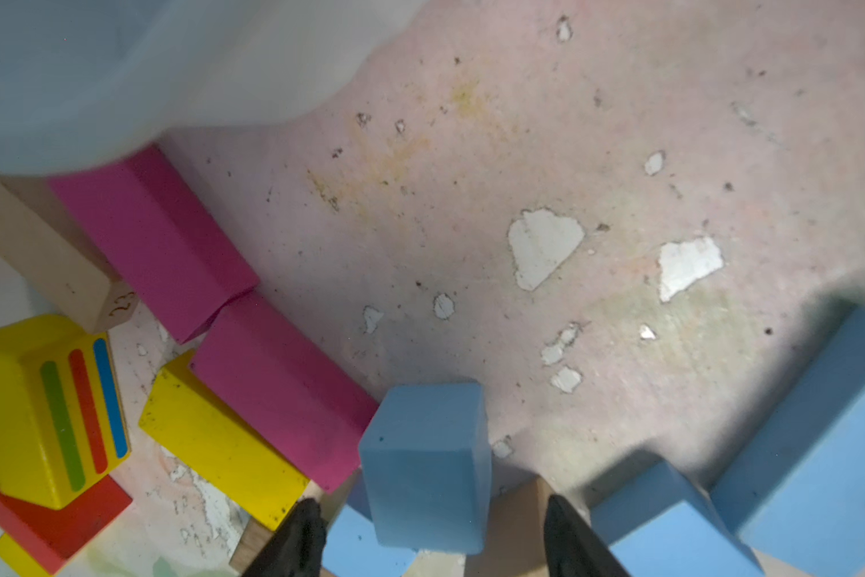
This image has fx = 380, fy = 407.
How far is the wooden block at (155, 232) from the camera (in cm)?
11.3
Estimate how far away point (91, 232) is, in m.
0.114
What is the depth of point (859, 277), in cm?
8.5
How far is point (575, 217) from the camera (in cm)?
9.4
